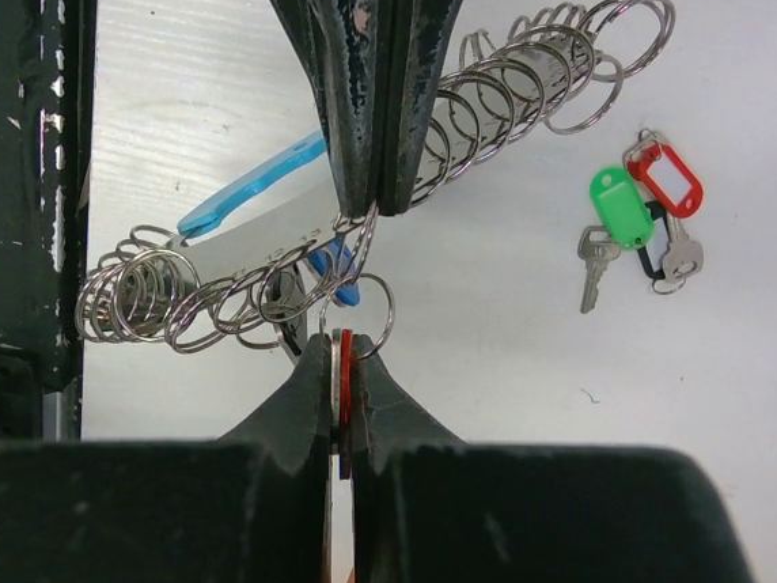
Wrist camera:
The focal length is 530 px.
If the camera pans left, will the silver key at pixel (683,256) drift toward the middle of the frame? No
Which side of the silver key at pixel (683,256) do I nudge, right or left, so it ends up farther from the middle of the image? Left
